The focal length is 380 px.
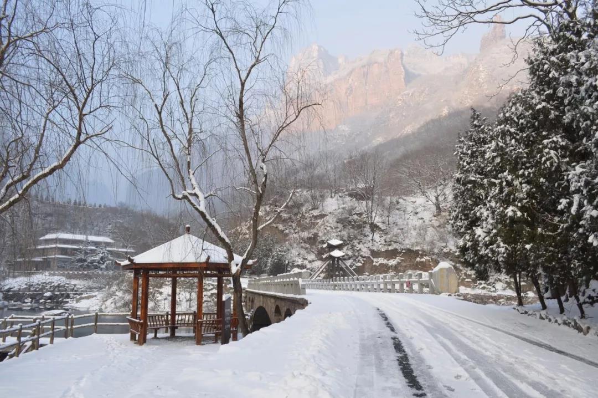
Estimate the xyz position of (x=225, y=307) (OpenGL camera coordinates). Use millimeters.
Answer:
(-2839, -4189, -14875)

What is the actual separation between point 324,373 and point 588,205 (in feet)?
18.0

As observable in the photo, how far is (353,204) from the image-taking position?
6519cm

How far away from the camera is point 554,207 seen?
9.69 meters

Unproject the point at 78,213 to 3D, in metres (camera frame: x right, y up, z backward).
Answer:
(-3.36, -0.21, -5.85)

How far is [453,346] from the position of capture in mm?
6953

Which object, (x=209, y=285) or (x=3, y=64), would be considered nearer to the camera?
(x=3, y=64)

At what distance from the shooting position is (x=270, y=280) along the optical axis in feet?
90.0

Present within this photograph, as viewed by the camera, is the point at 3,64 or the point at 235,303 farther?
the point at 235,303

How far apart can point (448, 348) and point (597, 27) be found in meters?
6.62

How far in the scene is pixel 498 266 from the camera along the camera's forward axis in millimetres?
13469

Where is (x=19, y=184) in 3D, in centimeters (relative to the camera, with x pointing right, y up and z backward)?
(-462, 24, -636)

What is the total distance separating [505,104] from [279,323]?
34.7 ft

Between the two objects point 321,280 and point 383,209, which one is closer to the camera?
point 321,280

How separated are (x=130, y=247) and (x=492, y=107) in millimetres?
66710

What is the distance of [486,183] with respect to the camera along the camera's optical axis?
39.4 ft

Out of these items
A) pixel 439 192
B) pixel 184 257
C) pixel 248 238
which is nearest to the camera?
pixel 184 257

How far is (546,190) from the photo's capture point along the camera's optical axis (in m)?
9.49

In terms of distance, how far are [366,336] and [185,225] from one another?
848 centimetres

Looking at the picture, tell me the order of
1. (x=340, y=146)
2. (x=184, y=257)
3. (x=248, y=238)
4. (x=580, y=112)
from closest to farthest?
(x=580, y=112), (x=184, y=257), (x=340, y=146), (x=248, y=238)

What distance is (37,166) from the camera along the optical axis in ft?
19.2

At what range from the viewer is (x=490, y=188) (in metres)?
12.1

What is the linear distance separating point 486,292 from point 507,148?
19.5m
